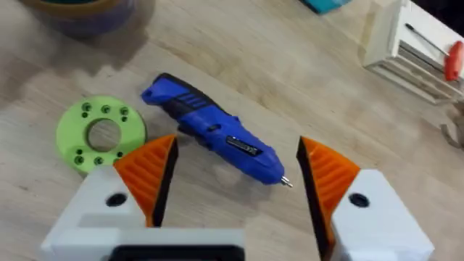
The span of the screwdriver @ (x=214, y=134) from edge to edge is 5.1 cm.
A string stretched from the screwdriver @ (x=214, y=134) to the green disc @ (x=102, y=134) would measure 13.2 cm.
